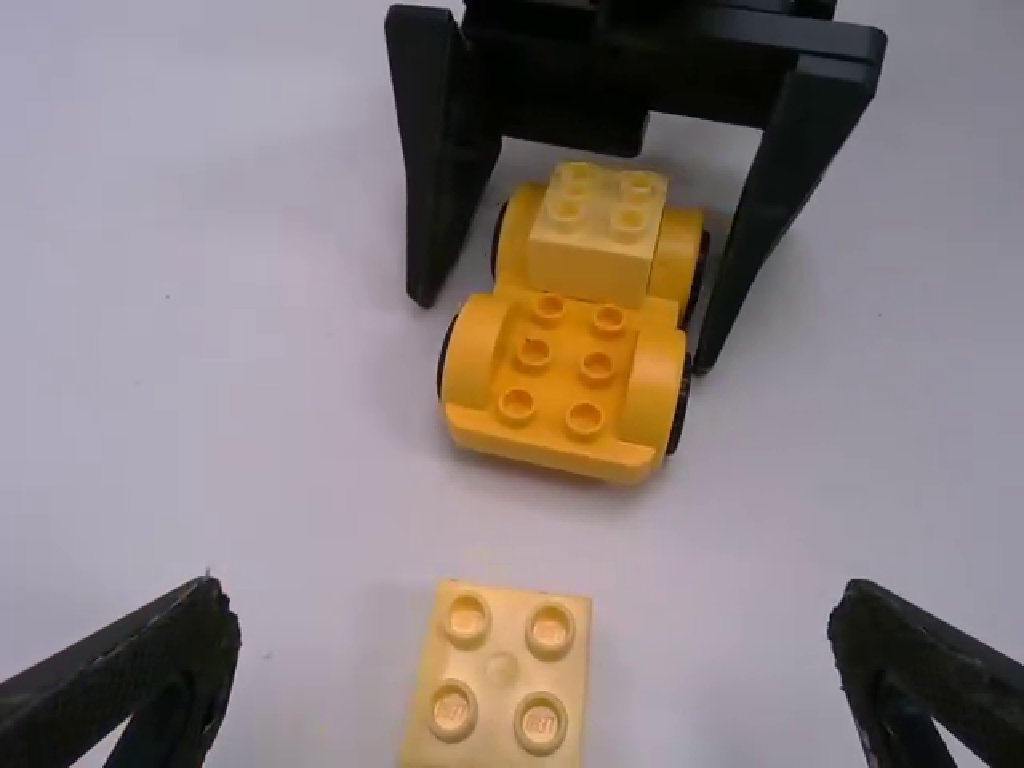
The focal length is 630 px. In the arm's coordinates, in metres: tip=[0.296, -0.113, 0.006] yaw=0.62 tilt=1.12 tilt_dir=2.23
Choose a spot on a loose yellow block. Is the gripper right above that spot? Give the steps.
Loose yellow block: pixel (500, 680)
Where the gripper would land: (538, 664)
Gap right in the picture ≈ -0.008 m
Gap up in the picture ≈ -0.003 m
Picture right, in the arm's axes = (cos(yaw), sin(yaw)) = (cos(0.62), sin(0.62)) = (0.814, 0.581)
Picture up, in the arm's axes = (-sin(yaw), cos(yaw)) = (-0.581, 0.814)
Move = gap right × picture right + gap up × picture up = -0.008 × (0.814, 0.581) + (-0.003) × (-0.581, 0.814) = (-0.005, -0.007) m
New position = tip + move = (0.296, -0.113) + (-0.005, -0.007) = (0.291, -0.120) m
Length of the move = √((-0.005)² + (-0.007)²) = 0.009 m
Lined up (within 0.02 m)? 0.009 < 0.02, so yes
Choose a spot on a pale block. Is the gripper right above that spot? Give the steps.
Pale block: pixel (596, 240)
Where the gripper would land: (538, 664)
Gap right in the picture ≈ 0.017 m
Gap up in the picture ≈ 0.097 m
Picture right, in the arm's axes = (cos(yaw), sin(yaw)) = (cos(0.62), sin(0.62)) = (0.814, 0.581)
Picture up, in the arm's axes = (-sin(yaw), cos(yaw)) = (-0.581, 0.814)
Move = gap right × picture right + gap up × picture up = 0.017 × (0.814, 0.581) + 0.097 × (-0.581, 0.814) = (-0.043, 0.089) m
New position = tip + move = (0.296, -0.113) + (-0.043, 0.089) = (0.253, -0.024) m
Length of the move = √((-0.043)² + 0.089²) = 0.099 m
Lined up (within 0.02 m)? 0.099 ≥ 0.02, so no
